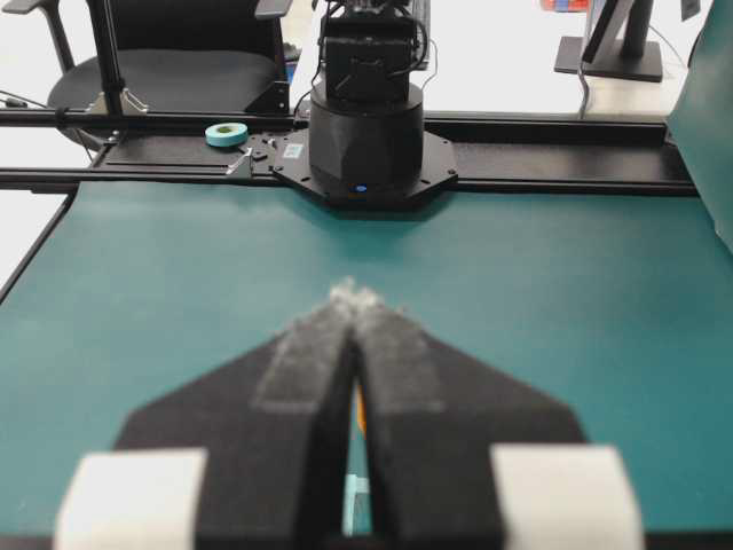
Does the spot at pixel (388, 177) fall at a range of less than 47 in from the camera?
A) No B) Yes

B) Yes

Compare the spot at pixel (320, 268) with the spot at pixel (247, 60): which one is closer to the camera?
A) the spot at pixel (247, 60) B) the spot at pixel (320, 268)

B) the spot at pixel (320, 268)

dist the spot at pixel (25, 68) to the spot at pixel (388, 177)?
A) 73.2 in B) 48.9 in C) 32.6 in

A) 73.2 in

